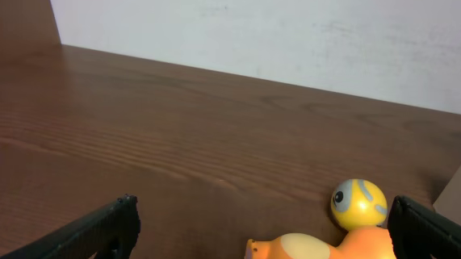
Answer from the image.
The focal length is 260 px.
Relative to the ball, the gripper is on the left.
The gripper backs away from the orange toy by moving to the left.
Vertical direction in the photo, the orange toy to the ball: up.
